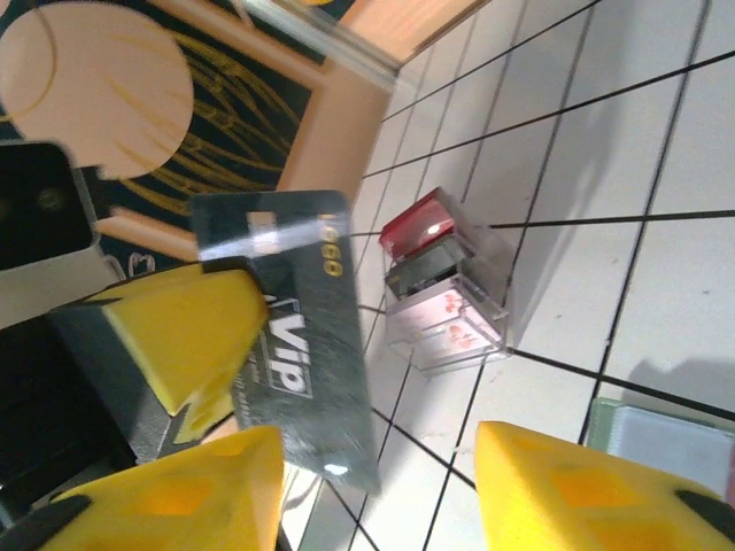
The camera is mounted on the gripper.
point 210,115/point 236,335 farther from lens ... Point 210,115
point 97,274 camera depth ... 17.5 cm
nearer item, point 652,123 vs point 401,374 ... Point 652,123
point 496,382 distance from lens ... 33.7 cm
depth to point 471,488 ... 32.3 cm
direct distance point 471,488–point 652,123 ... 27.5 cm
